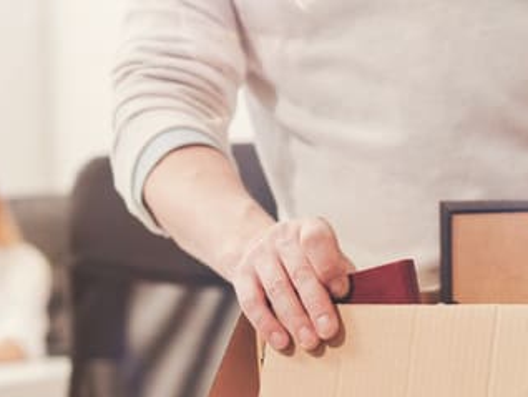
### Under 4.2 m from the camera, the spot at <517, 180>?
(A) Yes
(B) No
A

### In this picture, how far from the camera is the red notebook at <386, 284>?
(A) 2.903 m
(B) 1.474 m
B

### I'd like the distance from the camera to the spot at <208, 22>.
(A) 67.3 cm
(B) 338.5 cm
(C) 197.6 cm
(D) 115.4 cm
C

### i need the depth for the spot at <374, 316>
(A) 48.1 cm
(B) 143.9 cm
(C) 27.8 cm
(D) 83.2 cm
B

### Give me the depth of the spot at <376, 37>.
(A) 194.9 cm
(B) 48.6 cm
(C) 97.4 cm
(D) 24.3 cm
A

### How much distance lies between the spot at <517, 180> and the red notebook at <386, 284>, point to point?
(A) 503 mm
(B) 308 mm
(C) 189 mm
A

